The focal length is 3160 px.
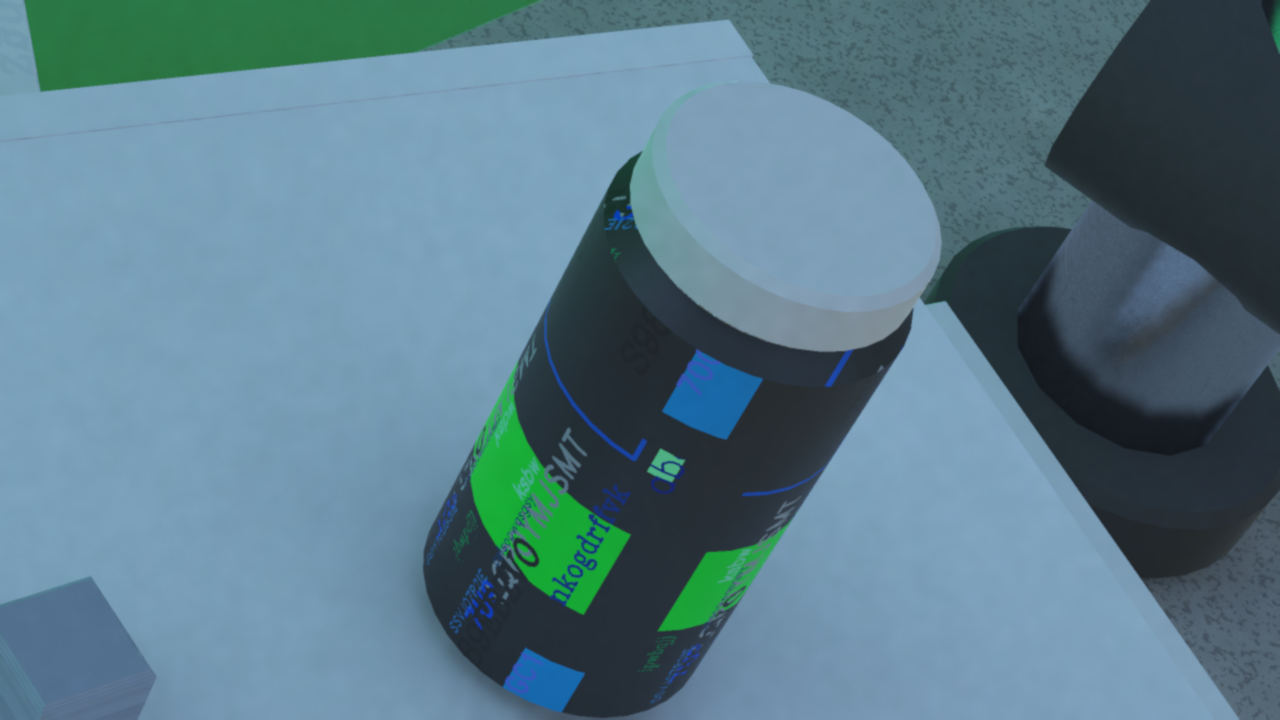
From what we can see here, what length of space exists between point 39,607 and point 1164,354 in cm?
52.8

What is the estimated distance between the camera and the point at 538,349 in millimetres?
613

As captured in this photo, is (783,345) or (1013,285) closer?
(783,345)

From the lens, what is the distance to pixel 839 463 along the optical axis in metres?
0.738

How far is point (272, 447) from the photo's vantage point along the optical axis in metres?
0.675

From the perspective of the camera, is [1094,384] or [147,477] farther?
[1094,384]

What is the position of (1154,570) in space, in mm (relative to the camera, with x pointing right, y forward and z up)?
(174, 1069, -71)

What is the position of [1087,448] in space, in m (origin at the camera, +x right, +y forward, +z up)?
(0.149, 1.056, -0.030)

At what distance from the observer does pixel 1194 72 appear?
97.1cm

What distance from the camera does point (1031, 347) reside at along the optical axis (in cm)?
107.1

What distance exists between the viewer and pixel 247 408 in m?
0.680

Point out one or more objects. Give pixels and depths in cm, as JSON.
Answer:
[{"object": "jar", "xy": [680, 397], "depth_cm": 58.4}]

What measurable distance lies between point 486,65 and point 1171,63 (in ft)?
0.903

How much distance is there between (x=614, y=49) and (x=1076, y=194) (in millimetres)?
436

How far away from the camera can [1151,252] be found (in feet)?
3.339

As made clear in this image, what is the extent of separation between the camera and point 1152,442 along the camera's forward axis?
3.487 ft

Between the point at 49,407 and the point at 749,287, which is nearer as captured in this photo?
the point at 749,287

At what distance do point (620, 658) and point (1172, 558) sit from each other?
1.534ft
